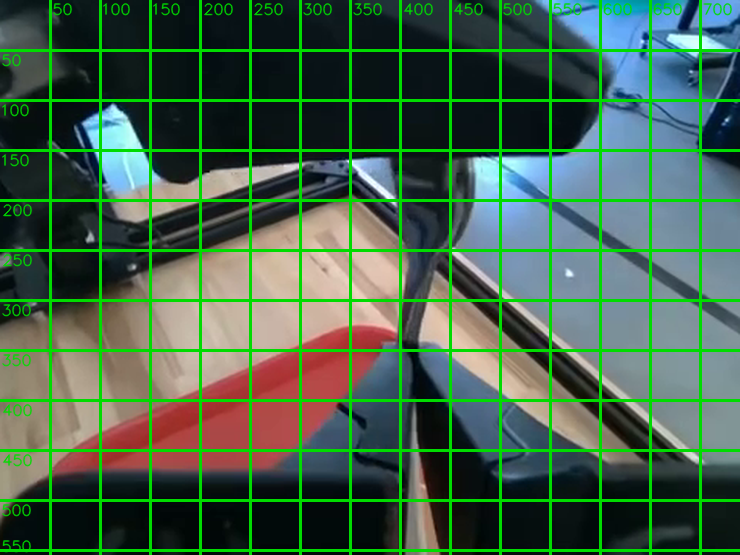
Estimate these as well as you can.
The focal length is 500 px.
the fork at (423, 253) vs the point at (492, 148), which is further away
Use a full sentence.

Comparing the point at (492, 148) and the fork at (423, 253), the more distant object is the fork at (423, 253).

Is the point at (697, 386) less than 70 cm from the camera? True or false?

false

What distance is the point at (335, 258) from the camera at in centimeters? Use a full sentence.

The z-distance from the camera to the point at (335, 258) is 62.7 cm.

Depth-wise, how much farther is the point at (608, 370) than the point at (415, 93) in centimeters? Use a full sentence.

The depth gap between the point at (415, 93) and the farther point at (608, 370) is 149.7 cm.

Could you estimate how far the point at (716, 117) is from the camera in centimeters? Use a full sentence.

From the viewpoint of this photo, the point at (716, 117) is 244.8 cm away.

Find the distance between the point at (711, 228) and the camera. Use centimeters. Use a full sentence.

From where the picture was taken, the point at (711, 228) is about 210.8 cm away.

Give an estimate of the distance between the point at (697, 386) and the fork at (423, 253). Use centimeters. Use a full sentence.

The vector from the point at (697, 386) to the fork at (423, 253) has a length of 177.8 cm.

